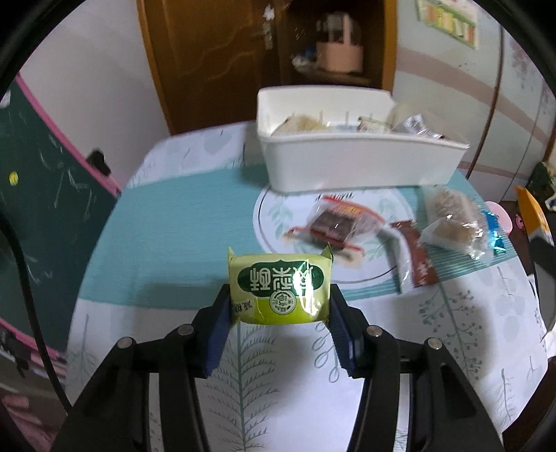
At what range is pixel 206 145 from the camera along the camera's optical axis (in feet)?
1.275

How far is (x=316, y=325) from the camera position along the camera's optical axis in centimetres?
16.8

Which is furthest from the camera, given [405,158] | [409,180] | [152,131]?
[152,131]

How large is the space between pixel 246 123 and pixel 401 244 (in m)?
0.417

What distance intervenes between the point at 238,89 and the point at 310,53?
1.724ft

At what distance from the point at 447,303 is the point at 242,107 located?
1.505m

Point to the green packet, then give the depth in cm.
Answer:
[280, 289], 9.9 cm

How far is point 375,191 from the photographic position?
0.870 feet

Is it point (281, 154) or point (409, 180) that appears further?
point (409, 180)

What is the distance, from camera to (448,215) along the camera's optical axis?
190 mm

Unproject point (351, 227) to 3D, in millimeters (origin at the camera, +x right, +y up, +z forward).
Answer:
(75, 8, 203)

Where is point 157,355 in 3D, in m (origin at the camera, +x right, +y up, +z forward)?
(-0.044, -0.045, 0.061)

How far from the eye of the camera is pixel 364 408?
4.1 cm

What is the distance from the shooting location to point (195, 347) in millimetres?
68

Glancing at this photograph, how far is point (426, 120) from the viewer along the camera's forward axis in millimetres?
279

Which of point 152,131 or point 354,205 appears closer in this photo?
point 354,205

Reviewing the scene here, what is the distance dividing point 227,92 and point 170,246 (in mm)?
1352

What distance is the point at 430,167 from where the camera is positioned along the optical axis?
23.2 cm
